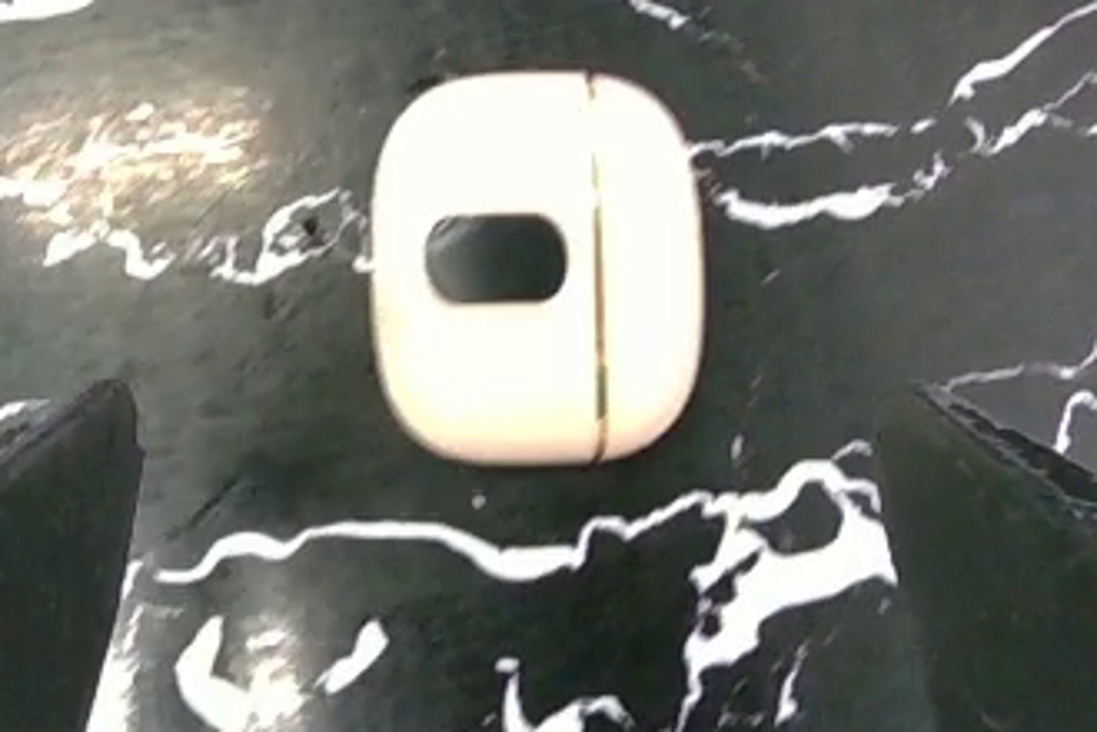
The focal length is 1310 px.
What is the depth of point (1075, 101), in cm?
20.3
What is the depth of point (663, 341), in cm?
17.3
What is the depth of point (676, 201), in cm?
17.7
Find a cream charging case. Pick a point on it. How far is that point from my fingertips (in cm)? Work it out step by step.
Where the fingertips would meet: pixel (496, 403), depth ≈ 14.9 cm
Cream charging case: pixel (540, 234), depth ≈ 17.2 cm
Ahead = object depth - fingertip depth = 17.2 - 14.9 = 2.3 cm
Right of the fingertips ≈ 0.6 cm
Down from the fingertips ≈ -1.9 cm
Straight-line distance = sqrt(ahead^2 + right^2 + down^2) = sqrt(2.3^2 + 0.6^2 + (-1.9)^2) = 3.0 cm
